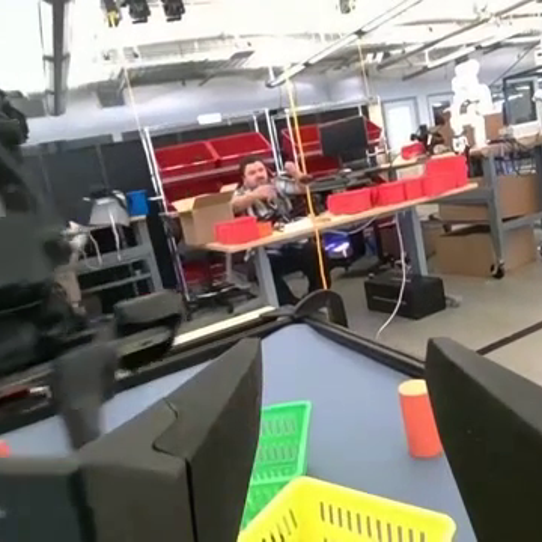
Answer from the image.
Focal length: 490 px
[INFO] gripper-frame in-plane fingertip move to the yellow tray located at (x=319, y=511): 0.1 in to the right, 7.9 in down
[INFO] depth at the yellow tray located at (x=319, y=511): 12.5 in
